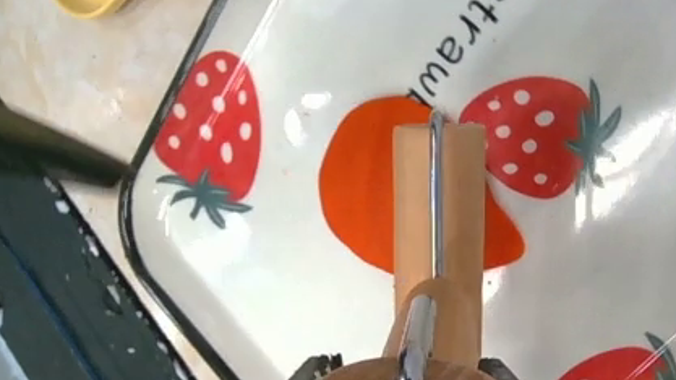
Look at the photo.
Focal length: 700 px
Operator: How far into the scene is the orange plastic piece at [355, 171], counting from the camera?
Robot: 31.6 cm, roughly.
